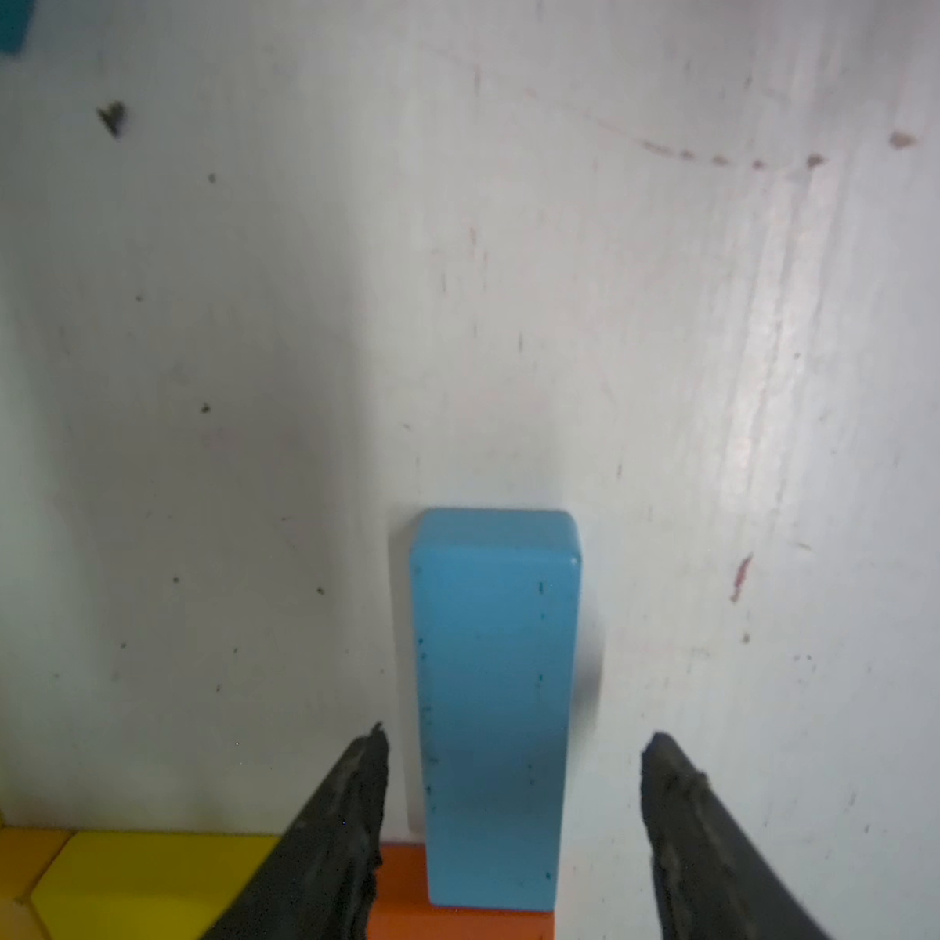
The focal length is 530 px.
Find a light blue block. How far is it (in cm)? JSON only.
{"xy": [495, 709], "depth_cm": 9.9}
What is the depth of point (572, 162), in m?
0.078
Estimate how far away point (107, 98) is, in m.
0.077
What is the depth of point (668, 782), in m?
0.081
